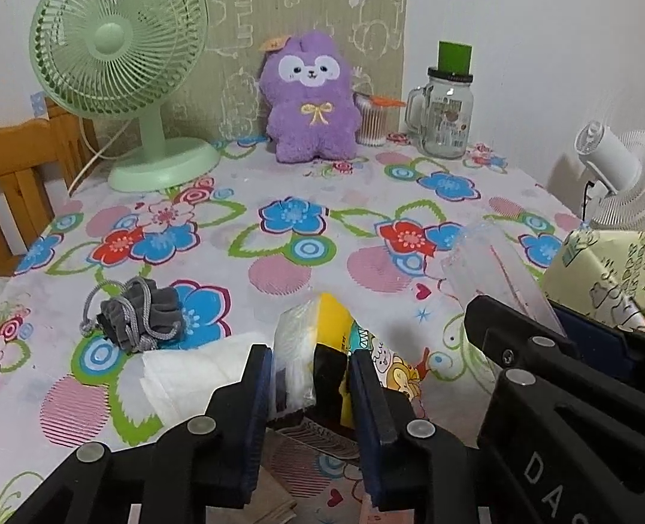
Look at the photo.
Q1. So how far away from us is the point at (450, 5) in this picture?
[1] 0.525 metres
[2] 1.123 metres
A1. 1

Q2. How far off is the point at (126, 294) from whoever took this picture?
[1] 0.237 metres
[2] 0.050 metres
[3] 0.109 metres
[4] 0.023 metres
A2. 1

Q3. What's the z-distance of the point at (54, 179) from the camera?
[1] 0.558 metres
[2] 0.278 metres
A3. 1

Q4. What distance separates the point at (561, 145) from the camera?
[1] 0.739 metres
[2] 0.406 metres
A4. 1

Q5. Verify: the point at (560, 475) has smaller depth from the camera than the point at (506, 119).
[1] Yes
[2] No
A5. 1

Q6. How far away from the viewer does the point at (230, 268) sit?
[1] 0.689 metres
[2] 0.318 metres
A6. 2

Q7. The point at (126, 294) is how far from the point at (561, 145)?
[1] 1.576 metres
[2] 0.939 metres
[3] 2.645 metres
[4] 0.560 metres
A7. 2

